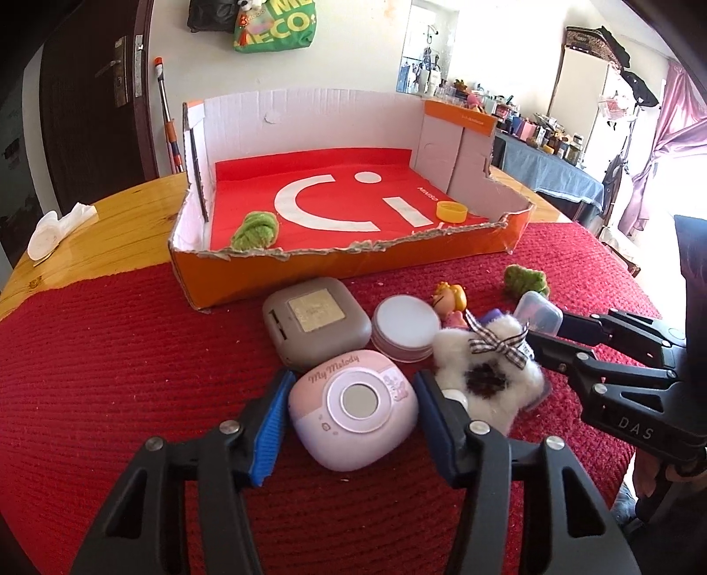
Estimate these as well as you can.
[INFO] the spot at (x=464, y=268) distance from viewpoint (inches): 8.0
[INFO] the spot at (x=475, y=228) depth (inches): 5.8
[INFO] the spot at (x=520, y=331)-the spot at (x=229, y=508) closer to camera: spot at (x=229, y=508)
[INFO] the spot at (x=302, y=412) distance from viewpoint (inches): 3.7
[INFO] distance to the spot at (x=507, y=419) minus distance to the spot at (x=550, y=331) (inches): -1.5
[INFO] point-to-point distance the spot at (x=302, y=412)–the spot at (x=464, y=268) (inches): 6.6
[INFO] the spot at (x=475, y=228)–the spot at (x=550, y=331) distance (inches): 3.4
